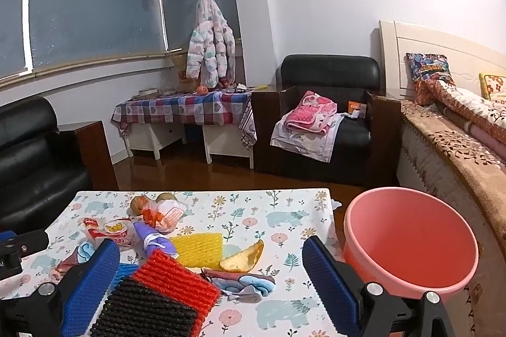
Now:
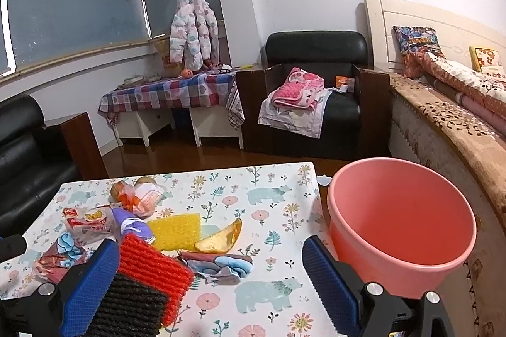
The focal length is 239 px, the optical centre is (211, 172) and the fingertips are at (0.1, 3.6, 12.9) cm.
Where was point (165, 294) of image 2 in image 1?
[195, 310]
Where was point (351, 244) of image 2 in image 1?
[362, 264]
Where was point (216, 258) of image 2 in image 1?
[241, 277]
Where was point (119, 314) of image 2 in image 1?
[146, 327]
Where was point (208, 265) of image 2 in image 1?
[231, 283]
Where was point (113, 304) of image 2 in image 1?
[140, 318]
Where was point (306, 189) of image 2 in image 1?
[322, 215]
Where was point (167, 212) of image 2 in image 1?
[188, 230]
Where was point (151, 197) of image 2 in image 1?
[174, 214]
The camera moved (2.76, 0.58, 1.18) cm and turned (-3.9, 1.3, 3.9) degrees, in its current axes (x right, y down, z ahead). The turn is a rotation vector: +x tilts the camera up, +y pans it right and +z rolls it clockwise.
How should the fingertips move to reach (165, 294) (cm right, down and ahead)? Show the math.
Same point in image 1: (195, 310)
Lens distortion: too large to triangulate
Estimated depth ≈ 17.2 cm
Right of the camera ≈ -3.7 cm
Down from the camera ≈ 9.8 cm
Offset = (right, down, depth) - fingertips = (-3.7, 9.8, 17.2) - (0.1, 3.6, 12.9) = (-3.8, 6.2, 4.3) cm
Between the fingers? no
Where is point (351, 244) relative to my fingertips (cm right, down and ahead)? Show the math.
Same point in image 1: (362, 264)
Lens distortion: too large to triangulate
Estimated depth ≈ 20.0 cm
Right of the camera ≈ 14.0 cm
Down from the camera ≈ 7.1 cm
Offset = (right, down, depth) - fingertips = (14.0, 7.1, 20.0) - (0.1, 3.6, 12.9) = (13.9, 3.5, 7.1) cm
Between the fingers? no
